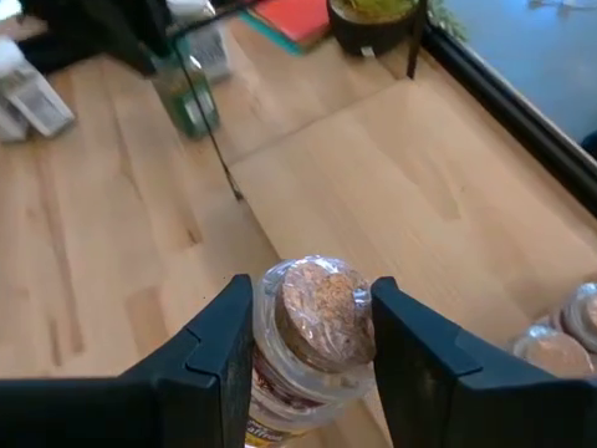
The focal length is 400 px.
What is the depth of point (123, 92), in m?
0.50
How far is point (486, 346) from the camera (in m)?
0.07
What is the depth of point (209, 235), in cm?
38.6
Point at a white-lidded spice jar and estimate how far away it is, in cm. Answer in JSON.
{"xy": [4, 66], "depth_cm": 39.6}
